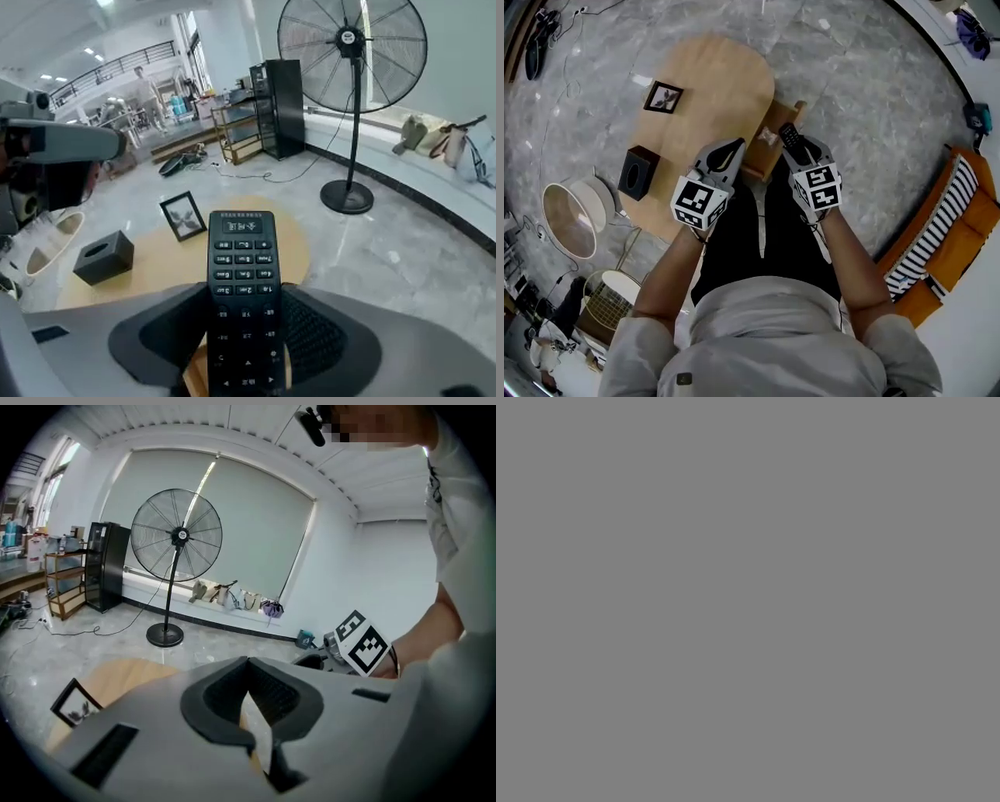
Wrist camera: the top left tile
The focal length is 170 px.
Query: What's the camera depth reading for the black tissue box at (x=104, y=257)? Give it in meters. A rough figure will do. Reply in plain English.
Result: The black tissue box at (x=104, y=257) has a depth from the camera of 0.4 m.
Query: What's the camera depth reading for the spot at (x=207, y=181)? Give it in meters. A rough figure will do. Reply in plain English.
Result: The spot at (x=207, y=181) has a depth from the camera of 1.9 m.
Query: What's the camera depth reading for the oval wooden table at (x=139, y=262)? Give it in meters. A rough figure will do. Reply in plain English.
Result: The oval wooden table at (x=139, y=262) has a depth from the camera of 0.5 m.
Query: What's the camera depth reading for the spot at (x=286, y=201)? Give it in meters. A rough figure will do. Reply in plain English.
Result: The spot at (x=286, y=201) has a depth from the camera of 1.4 m.
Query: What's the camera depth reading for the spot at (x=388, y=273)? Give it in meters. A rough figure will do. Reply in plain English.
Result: The spot at (x=388, y=273) has a depth from the camera of 0.7 m.
